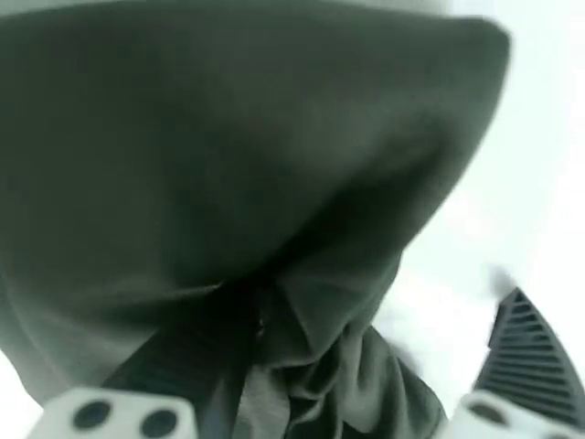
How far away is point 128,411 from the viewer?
0.232 feet

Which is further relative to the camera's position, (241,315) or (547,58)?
(241,315)

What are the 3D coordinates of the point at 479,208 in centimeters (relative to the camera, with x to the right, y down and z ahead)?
(4.3, -0.3, 10.1)

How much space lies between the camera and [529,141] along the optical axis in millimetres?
90

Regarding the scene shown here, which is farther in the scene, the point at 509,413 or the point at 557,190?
the point at 557,190

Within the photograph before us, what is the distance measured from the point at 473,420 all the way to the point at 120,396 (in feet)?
0.204

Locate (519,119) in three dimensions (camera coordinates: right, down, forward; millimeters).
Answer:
(47, -22, 89)

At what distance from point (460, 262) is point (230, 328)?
62 mm

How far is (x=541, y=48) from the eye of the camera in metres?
0.081

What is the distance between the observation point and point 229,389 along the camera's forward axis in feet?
0.302

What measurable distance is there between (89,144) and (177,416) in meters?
0.069

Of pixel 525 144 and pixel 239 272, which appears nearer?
pixel 525 144

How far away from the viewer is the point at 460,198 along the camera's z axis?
100 mm

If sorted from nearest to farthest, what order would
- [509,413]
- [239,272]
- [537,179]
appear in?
1. [509,413]
2. [537,179]
3. [239,272]

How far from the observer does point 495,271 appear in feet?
0.355

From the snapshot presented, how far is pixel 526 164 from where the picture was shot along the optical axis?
0.094m

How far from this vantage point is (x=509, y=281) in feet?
0.358

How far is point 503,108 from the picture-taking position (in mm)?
88

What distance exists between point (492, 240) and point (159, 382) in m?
0.084

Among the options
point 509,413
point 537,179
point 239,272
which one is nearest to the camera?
point 509,413

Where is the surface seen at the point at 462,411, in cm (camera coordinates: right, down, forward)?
(2.9, 3.4, 7.4)
